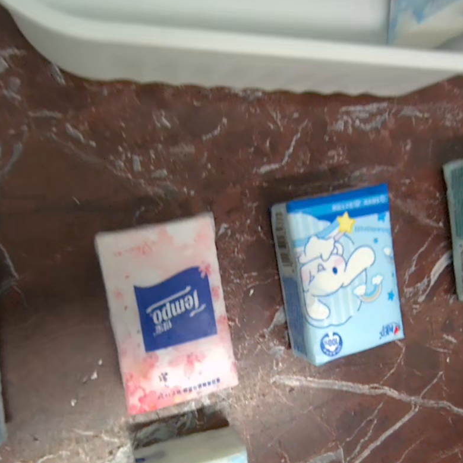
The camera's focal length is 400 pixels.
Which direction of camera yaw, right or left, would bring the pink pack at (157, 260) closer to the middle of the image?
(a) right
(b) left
(b)
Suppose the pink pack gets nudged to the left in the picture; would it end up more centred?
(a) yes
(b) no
(b)
